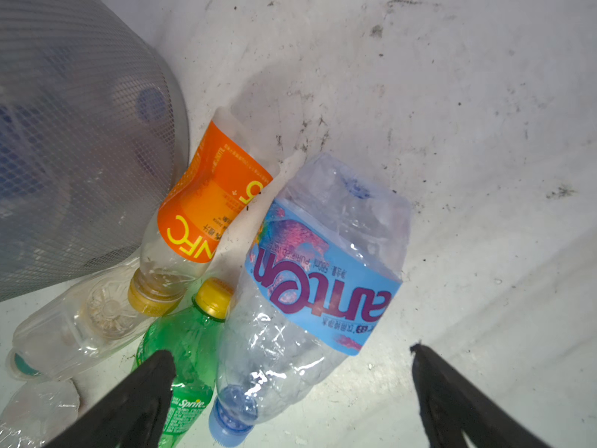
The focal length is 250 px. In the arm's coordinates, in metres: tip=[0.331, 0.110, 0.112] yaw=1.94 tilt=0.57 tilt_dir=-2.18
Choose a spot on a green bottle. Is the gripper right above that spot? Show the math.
Green bottle: pixel (185, 333)
Going straight down, the gripper lands at: (313, 316)
Offset right in the image ≈ -0.099 m
Offset up in the image ≈ -0.029 m
Image right, in the arm's axes = (cos(yaw), sin(yaw)) = (cos(1.94), sin(1.94)) = (-0.361, 0.933)
Image up, in the arm's axes = (-sin(yaw), cos(yaw)) = (-0.933, -0.361)
Move = offset right * image right + offset up * image up = -0.099 * (-0.361, 0.933) + (-0.029) * (-0.933, -0.361) = (0.063, -0.082) m
Goal = tip + move = (0.331, 0.110) + (0.063, -0.082) = (0.394, 0.028) m
Length of the move = sqrt(0.063^2 + (-0.082)^2) = 0.103 m
Lined up (within 0.02 m)? 0.103 >= 0.02, so no
